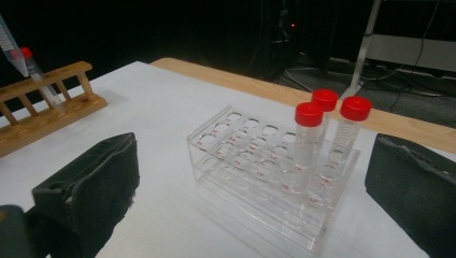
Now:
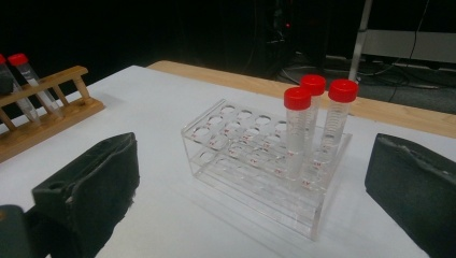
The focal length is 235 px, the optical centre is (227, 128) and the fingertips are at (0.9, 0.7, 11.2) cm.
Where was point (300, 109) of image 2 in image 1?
[311, 126]
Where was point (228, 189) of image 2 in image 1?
[231, 198]
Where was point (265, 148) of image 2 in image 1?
[271, 161]
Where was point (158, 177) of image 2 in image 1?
[160, 181]
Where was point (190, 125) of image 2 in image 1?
[197, 131]
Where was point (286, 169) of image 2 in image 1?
[293, 184]
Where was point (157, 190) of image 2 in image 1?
[159, 195]
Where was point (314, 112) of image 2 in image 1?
[324, 126]
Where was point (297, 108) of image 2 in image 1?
[309, 124]
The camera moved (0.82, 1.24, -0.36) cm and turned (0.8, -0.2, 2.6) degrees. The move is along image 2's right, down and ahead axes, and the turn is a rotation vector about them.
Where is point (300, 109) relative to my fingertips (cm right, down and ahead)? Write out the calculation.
In image 1: (311, 126)
Lens distortion: small
With the camera's turn undone = (311, 126) rotated by (-0.8, 0.2, -2.6) degrees = (312, 125)
Shift in y = 125 - 109 = 16 px
Pixels from centre = 125 - 128 = -3 px
Depth = (focal length × move down - pixels from centre × move ahead) / shift = (235 × 1.24 - (-3) × (-0.36)) / 16 = (291.4 - 1.08) / 16 = 290.32 / 16 = 18.1 cm
Right of the camera = (x - centre x) × depth / focal length = (300 - 227) × 18.1 / 235 = 5.6 cm
Down from the camera = (y - centre y) × depth / focal length = (109 - 128) × 18.1 / 235 = -1.5 cm
From the fingertips = (right, down, depth) - fingertips = (5.6, -1.5, 18.1) - (0.9, 0.7, 11.2) = (4.7, -2.2, 6.9) cm
If I closed now, would that point be between the fingertips? no
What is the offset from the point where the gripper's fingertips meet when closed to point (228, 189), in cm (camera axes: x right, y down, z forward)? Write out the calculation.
In image 1: (231, 198)
Lens distortion: small
With the camera's turn undone = (231, 198) rotated by (-0.8, 0.2, -2.6) degrees = (235, 201)
Shift in y = 201 - 189 = 12 px
Pixels from centre = 201 - 128 = 73 px
Depth = (focal length × move down - pixels from centre × move ahead) / shift = (235 × 1.24 - 73 × (-0.36)) / 12 = (291.4 - (-26.28)) / 12 = 317.68 / 12 = 26.5 cm
Right of the camera = (x - centre x) × depth / focal length = (228 - 227) × 26.5 / 235 = 0.1 cm
Down from the camera = (y - centre y) × depth / focal length = (189 - 128) × 26.5 / 235 = 6.9 cm
From the fingertips = (right, down, depth) - fingertips = (0.1, 6.9, 26.5) - (0.9, 0.7, 11.2) = (-0.8, 6.2, 15.3) cm
If I closed now, would that point be between the fingertips? no
